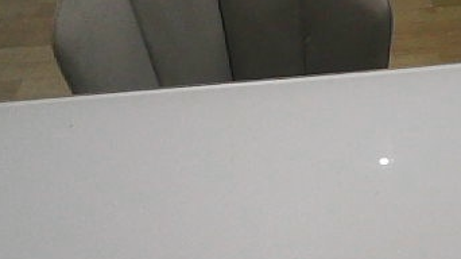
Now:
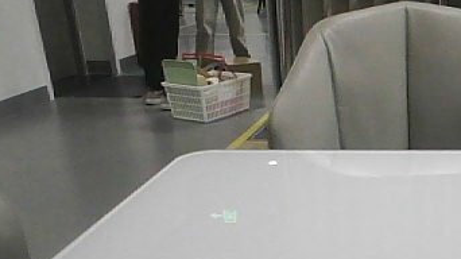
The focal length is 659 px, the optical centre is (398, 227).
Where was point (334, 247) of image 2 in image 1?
out of view
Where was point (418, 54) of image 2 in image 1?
out of view
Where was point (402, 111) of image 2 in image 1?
out of view
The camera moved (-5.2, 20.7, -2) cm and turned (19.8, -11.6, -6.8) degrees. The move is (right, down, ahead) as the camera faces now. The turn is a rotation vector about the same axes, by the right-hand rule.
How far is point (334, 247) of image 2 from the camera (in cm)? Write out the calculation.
Match in image 1: out of view, so can't triangulate
Estimated depth ≈ 61.6 cm
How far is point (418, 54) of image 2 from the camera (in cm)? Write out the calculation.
Match in image 1: out of view, so can't triangulate
Estimated depth ≈ 113.8 cm
